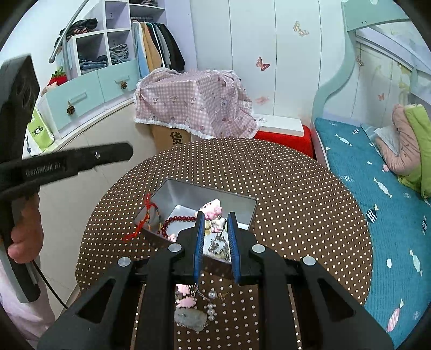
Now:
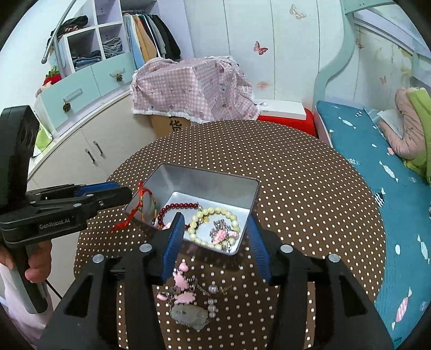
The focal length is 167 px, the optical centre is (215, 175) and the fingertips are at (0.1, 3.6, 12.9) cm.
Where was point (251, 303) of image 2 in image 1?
[247, 308]
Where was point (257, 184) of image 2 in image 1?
[255, 203]
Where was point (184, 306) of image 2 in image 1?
[185, 310]
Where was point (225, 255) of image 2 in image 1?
[224, 264]
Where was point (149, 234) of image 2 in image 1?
[153, 243]
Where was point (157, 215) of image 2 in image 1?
[161, 226]
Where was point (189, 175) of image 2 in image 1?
[192, 191]
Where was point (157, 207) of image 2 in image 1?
[161, 219]
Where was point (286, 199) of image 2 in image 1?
[280, 216]
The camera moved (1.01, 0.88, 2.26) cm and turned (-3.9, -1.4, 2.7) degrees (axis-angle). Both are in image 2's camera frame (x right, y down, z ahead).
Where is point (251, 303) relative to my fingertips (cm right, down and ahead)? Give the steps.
In image 1: (247, 308)
Lens distortion: too large to triangulate
Depth by eye ≈ 14.3 cm
Right of the camera ≈ 4.1 cm
Down from the camera ≈ 14.4 cm
Offset = (right, down, depth) - fingertips = (4.1, 14.4, 14.3) - (0.1, 3.6, 12.9) = (4.0, 10.8, 1.4) cm
If I closed now, would that point be between the fingertips? no
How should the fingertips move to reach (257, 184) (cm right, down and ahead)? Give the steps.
In image 1: (255, 203)
Lens distortion: small
Corrected for the turn = (255, 203) rotated by (3.9, 1.4, -2.7) degrees = (260, 190)
Shift in y = 190 - 184 = 6 px, too small to triangulate
Depth by eye ≈ 18.9 cm
Right of the camera ≈ 4.9 cm
Down from the camera ≈ 1.1 cm
Offset = (right, down, depth) - fingertips = (4.9, 1.1, 18.9) - (0.1, 3.6, 12.9) = (4.8, -2.5, 6.0) cm
If I closed now, would that point be between the fingertips? no
